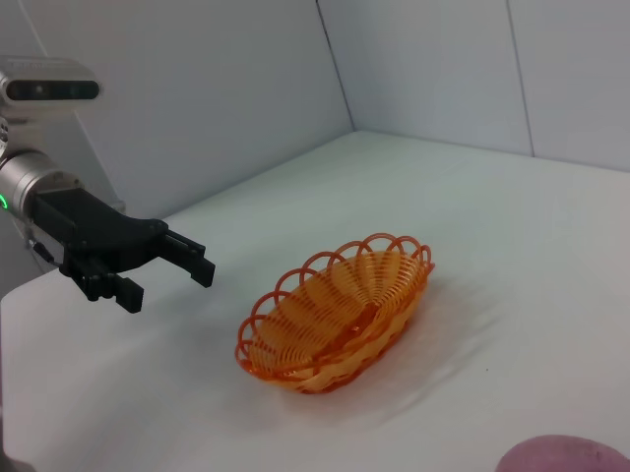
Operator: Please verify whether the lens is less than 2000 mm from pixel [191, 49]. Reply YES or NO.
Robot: YES.
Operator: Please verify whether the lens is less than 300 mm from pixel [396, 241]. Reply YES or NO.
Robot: NO.
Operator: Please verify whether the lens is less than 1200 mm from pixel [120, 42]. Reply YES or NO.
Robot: YES.
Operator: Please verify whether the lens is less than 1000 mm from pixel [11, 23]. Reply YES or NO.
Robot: YES.
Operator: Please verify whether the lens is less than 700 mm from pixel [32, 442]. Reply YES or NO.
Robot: YES.
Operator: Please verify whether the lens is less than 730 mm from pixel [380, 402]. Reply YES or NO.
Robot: YES.
